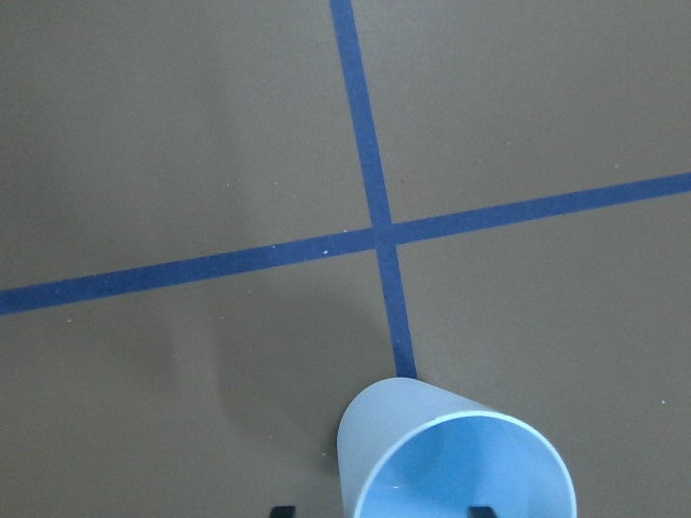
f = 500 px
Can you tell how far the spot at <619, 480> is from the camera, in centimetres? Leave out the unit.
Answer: 26
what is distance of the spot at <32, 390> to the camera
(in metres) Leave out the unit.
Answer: 0.21
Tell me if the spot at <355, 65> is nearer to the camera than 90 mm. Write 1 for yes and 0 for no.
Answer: 0
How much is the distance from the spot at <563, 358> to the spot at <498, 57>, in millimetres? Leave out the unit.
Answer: 153
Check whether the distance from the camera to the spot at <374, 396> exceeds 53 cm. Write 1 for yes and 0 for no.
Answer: 0
